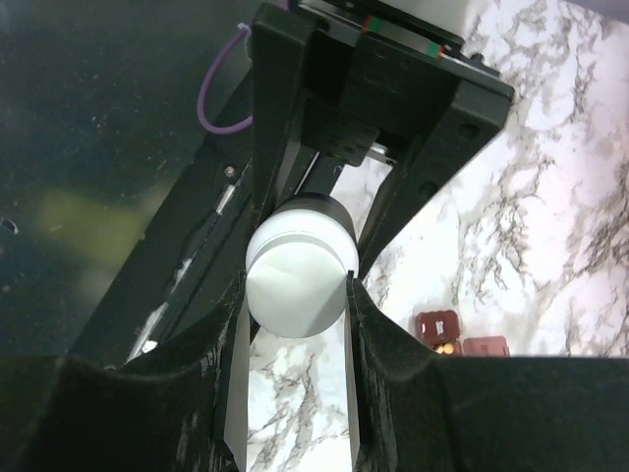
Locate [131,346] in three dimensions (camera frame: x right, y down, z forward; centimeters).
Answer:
(-18.7, 10.9, 38.4)

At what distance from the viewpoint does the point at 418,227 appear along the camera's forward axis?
429mm

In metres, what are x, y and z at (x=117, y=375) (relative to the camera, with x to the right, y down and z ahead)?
(-0.021, 0.015, 0.041)

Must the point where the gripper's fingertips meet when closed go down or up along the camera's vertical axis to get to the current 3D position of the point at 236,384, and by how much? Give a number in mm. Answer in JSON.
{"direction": "down", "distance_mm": 18}

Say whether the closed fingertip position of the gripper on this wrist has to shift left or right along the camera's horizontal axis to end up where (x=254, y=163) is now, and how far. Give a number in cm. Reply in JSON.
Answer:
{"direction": "left", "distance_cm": 2.3}

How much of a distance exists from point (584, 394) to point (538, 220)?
465 mm

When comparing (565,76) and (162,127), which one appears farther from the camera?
(565,76)

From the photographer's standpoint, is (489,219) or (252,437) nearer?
(252,437)

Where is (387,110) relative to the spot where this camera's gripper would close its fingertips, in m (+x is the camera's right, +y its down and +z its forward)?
(0.037, -0.075, 0.017)

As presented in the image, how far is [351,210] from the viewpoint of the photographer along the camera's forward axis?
431 mm

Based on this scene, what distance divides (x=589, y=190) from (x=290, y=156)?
1.371 ft

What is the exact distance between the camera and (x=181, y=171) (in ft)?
1.435

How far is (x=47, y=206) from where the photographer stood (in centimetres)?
42.2

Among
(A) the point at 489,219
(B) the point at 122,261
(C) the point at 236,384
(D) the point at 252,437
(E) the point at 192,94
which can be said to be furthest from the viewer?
(E) the point at 192,94

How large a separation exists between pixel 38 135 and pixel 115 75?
0.114 meters

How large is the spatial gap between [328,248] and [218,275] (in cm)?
28.6

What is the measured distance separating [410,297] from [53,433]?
0.394 metres

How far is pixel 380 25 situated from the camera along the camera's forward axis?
136mm

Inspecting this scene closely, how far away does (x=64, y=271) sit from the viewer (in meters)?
0.403

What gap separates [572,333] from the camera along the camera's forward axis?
1.317 feet

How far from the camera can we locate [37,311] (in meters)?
0.391

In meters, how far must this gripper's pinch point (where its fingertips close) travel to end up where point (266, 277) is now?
0.016

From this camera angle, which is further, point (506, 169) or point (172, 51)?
point (172, 51)

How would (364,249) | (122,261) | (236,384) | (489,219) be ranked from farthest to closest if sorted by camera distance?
(489,219) → (122,261) → (364,249) → (236,384)

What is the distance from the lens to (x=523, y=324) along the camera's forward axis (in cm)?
40.3

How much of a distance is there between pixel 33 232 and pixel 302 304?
40.5 centimetres

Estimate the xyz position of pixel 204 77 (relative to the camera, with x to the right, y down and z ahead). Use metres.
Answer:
(-0.138, -0.198, 0.472)
